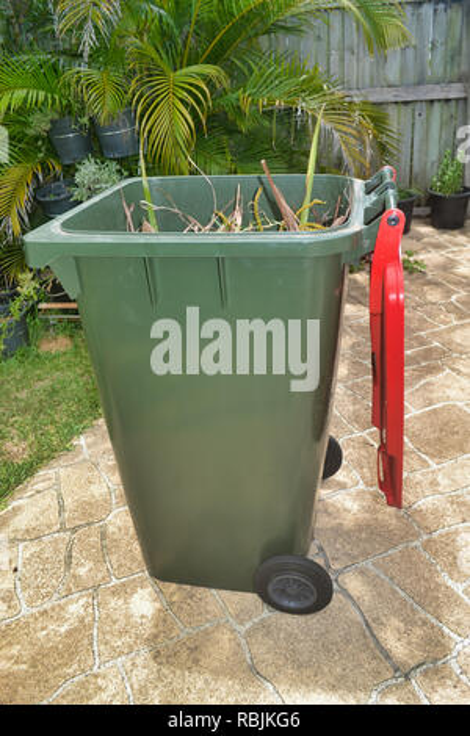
camera range to the dried twig located at (282, 202) = 1.7 metres.
distance camera to the green wheelie bin located at (220, 368) = 1.6 metres.
the black bin wheel located at (293, 584) distance from viewpoint = 1.9 metres.
closer to camera (the palm frond located at (171, 107) vs the bin lid located at (389, 353)) = The bin lid.
the black plant pot located at (119, 137) depth beyond point (289, 256) = 1.9 metres.
farther from camera (point (160, 252) vs point (54, 154)) = Point (54, 154).
camera depth of point (301, 303) = 1.5 metres.
